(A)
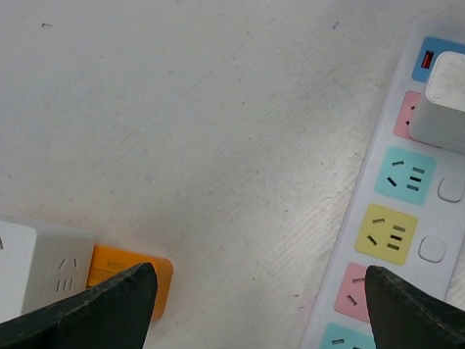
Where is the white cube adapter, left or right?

left

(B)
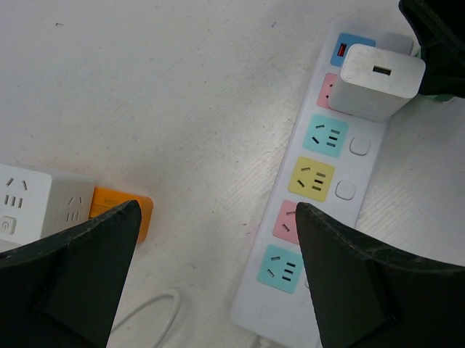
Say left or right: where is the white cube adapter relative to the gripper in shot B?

left

